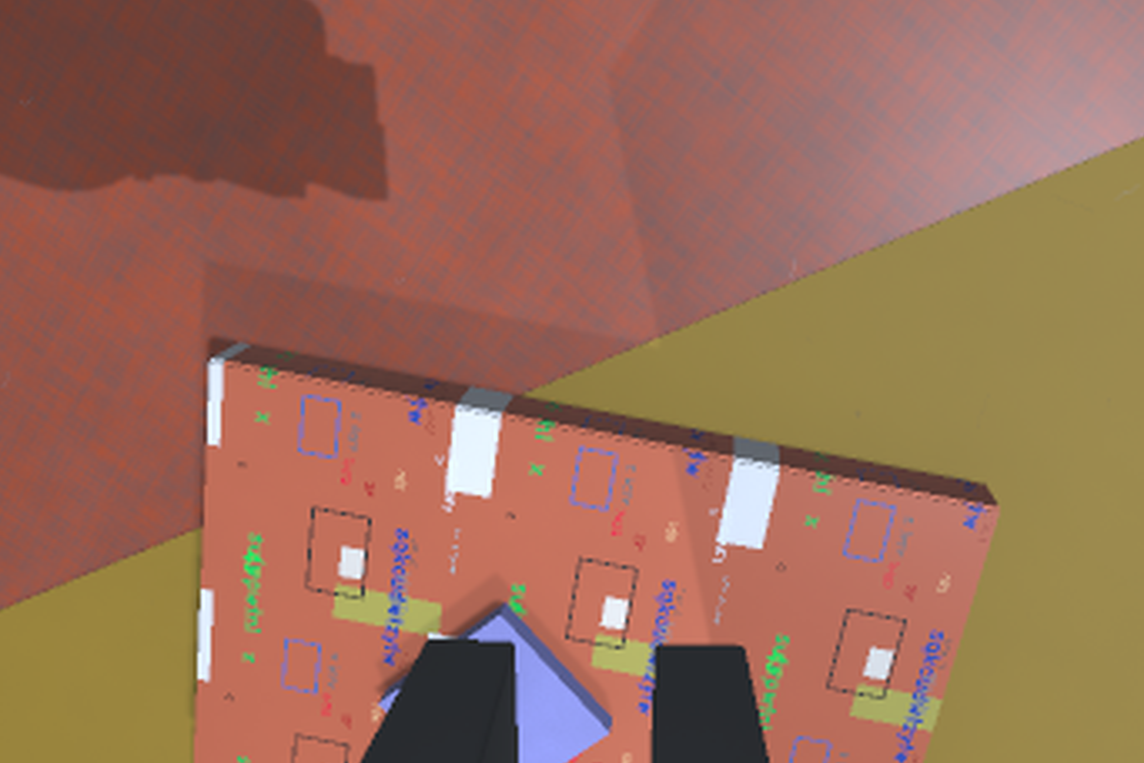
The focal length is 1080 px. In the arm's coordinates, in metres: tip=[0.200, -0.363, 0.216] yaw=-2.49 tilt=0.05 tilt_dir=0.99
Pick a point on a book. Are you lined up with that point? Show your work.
Book: pixel (600, 573)
Where the gripper would land: (687, 270)
Gap right in the picture ≈ -0.025 m
Gap up in the picture ≈ -0.092 m
Picture right, in the arm's axes = (cos(yaw), sin(yaw)) = (cos(-2.49), sin(-2.49)) = (-0.795, -0.606)
Picture up, in the arm's axes = (-sin(yaw), cos(yaw)) = (0.606, -0.795)
Move = gap right * picture right + gap up * picture up = -0.025 * (-0.795, -0.606) + (-0.092) * (0.606, -0.795) = (-0.036, 0.088) m
Target = tip + move = (0.200, -0.363) + (-0.036, 0.088) = (0.164, -0.275) m
Distance to move = sqrt((-0.036)^2 + 0.088^2) = 0.095 m
Lined up (within 0.02 m)? 0.095 >= 0.02, so no
